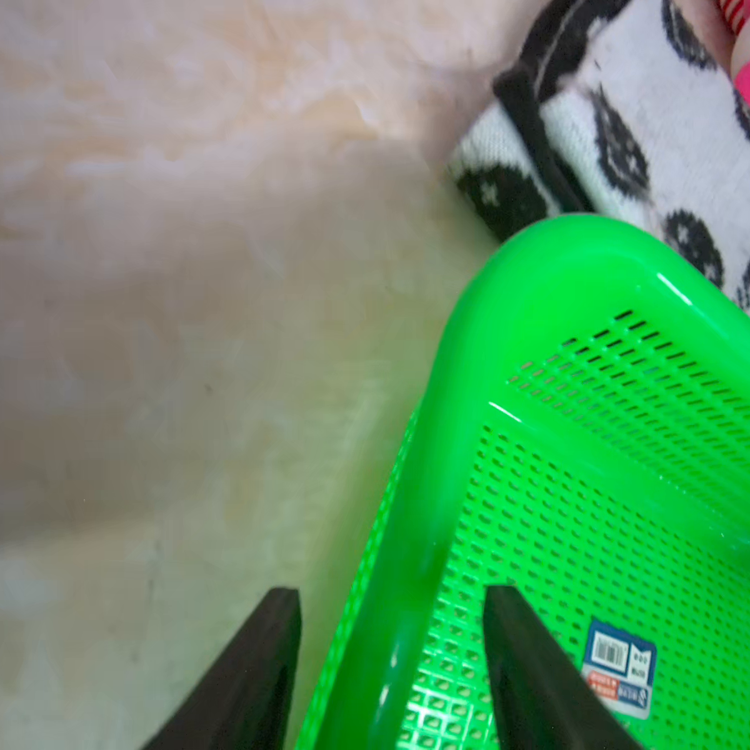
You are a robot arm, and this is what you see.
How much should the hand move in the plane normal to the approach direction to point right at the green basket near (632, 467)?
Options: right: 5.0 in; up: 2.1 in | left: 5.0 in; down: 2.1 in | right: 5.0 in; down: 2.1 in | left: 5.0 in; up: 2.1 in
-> right: 5.0 in; down: 2.1 in
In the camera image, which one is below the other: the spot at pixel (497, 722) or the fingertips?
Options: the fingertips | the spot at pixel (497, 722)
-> the spot at pixel (497, 722)
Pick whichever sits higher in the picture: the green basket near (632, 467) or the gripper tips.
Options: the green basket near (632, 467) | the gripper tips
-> the green basket near (632, 467)
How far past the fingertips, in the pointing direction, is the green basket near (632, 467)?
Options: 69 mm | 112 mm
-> 112 mm
